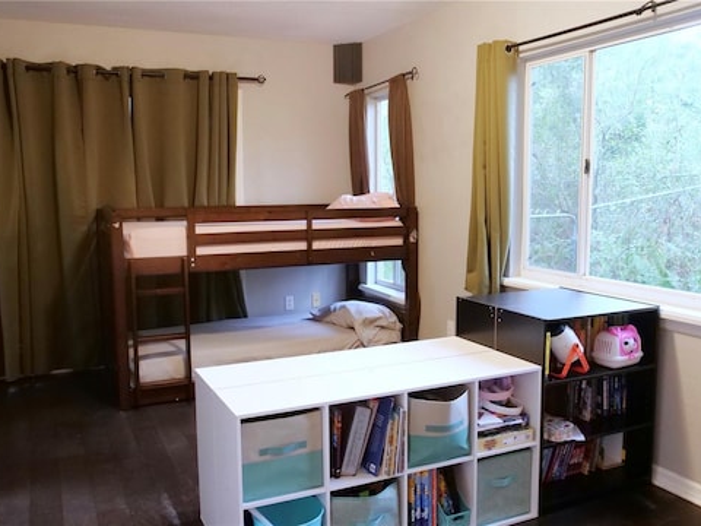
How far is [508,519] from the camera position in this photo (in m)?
2.46

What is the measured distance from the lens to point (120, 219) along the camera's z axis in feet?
11.9

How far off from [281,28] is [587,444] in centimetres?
328

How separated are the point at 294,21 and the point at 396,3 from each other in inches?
29.3

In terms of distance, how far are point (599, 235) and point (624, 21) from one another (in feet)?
3.12

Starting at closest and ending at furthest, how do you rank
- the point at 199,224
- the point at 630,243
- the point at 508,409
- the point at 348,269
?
the point at 508,409 → the point at 630,243 → the point at 199,224 → the point at 348,269

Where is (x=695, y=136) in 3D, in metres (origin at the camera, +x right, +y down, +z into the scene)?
(1.38, -0.51, 2.67)

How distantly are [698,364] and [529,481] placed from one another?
0.80 meters

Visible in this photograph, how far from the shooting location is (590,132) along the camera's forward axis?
10.2ft

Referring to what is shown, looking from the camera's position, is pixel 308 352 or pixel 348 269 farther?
pixel 348 269

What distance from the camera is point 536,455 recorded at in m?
2.50

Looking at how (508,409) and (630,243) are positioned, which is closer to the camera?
(508,409)

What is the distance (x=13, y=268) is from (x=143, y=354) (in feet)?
3.73

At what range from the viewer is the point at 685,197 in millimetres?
2734

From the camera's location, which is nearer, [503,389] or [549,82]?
[503,389]

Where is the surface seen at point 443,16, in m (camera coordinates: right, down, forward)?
(0.55, -1.47, 3.99)

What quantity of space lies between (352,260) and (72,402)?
1828mm

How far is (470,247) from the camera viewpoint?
359 centimetres

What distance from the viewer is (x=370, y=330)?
4328 millimetres

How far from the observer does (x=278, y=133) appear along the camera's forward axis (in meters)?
5.03

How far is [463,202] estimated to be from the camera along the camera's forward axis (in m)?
3.90

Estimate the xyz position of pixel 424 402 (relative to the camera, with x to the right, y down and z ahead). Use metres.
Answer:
(0.25, 0.48, 2.28)

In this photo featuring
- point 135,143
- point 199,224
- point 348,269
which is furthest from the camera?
point 348,269
